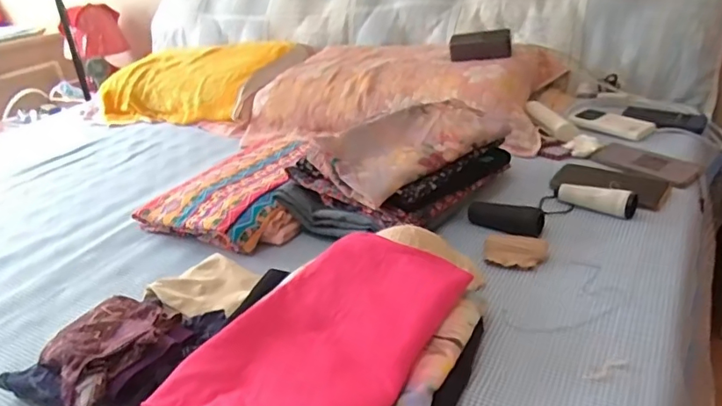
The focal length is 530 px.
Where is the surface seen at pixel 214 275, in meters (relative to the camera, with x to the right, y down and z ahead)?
(-0.192, 0.095, 0.694)

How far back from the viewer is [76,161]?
121.9 centimetres

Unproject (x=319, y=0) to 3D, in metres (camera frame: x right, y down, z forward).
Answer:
(-0.123, -0.596, 1.559)

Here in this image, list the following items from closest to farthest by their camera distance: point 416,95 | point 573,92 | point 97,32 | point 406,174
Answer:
point 406,174
point 416,95
point 573,92
point 97,32

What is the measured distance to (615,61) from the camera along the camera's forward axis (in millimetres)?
1224

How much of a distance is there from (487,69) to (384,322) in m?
0.706

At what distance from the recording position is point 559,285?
0.640 metres

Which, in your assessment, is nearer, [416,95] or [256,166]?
[256,166]

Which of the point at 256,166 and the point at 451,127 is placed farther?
the point at 256,166

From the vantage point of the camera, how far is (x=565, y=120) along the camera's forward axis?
1.014 meters

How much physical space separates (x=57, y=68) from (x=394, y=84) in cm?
202.0

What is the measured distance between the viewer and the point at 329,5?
155.3cm

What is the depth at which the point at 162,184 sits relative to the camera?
1.015m

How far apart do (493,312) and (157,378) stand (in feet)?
1.193

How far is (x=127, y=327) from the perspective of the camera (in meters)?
0.574

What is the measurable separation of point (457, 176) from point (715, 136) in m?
0.550

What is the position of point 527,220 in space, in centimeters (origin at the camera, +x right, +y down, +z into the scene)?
(23.6, 2.4, 74.8)

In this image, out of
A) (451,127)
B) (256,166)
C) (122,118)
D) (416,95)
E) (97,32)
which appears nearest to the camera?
(451,127)

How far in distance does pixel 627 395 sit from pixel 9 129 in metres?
1.971

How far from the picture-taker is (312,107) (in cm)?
119.4

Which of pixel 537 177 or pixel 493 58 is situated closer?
pixel 537 177

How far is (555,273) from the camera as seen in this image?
2.162 feet

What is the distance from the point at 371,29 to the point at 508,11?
1.246ft
